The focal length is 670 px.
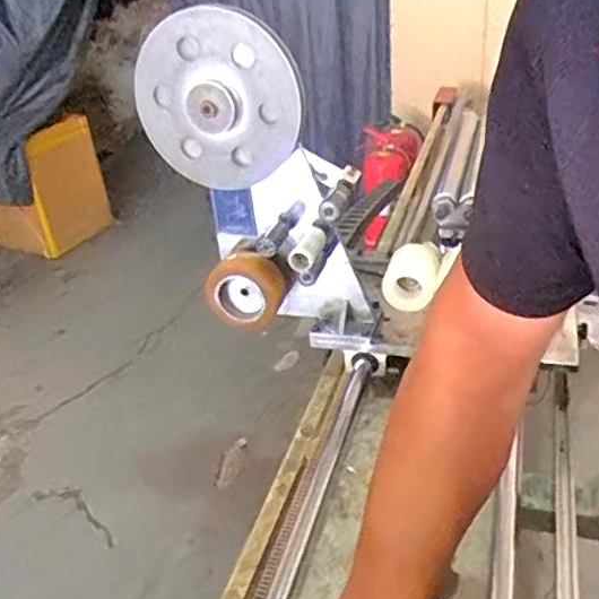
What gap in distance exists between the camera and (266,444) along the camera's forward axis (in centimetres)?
194.3

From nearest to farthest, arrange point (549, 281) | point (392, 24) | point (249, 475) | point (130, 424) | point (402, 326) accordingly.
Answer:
1. point (549, 281)
2. point (402, 326)
3. point (249, 475)
4. point (130, 424)
5. point (392, 24)

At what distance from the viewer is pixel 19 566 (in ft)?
5.499

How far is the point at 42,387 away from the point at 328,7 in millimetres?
1744

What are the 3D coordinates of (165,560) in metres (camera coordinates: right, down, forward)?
(-0.323, 0.629, 1.596)

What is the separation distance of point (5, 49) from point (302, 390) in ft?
5.154

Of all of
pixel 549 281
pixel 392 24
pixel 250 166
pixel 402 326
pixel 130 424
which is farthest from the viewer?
pixel 392 24

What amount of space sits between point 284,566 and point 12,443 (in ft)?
5.090

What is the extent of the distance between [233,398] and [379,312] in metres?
1.245

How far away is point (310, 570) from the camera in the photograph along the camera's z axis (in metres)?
0.790

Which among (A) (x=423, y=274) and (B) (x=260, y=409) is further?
(B) (x=260, y=409)

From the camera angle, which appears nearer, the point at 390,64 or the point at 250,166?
the point at 250,166

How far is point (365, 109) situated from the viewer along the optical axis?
8.877 feet

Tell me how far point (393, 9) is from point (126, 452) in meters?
1.857

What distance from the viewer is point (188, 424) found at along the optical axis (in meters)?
2.130

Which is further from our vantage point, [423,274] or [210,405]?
[210,405]

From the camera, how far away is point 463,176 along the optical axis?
1.163 metres

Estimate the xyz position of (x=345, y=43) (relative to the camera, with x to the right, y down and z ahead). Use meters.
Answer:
(0.178, -0.994, 2.608)

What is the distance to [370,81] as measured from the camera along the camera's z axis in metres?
2.679

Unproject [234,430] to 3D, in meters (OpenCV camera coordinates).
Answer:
(-0.210, 0.423, 2.147)

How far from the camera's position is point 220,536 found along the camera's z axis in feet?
5.473

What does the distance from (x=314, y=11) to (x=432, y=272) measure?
192.5 cm

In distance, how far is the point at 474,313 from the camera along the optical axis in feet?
1.529
